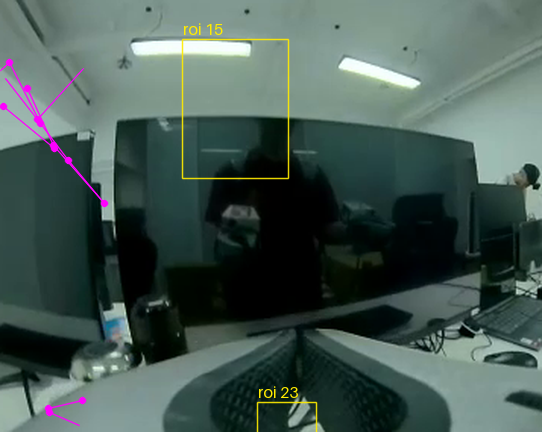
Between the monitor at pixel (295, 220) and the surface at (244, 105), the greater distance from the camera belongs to the surface at (244, 105).
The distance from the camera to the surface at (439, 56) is 2.47 metres.
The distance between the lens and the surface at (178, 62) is 2.72 metres.
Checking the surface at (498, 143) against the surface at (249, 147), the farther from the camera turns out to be the surface at (498, 143).
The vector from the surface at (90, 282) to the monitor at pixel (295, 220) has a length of 0.28 metres.
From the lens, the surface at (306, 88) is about 3.37 metres away.
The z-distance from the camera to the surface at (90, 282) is 0.26 metres.
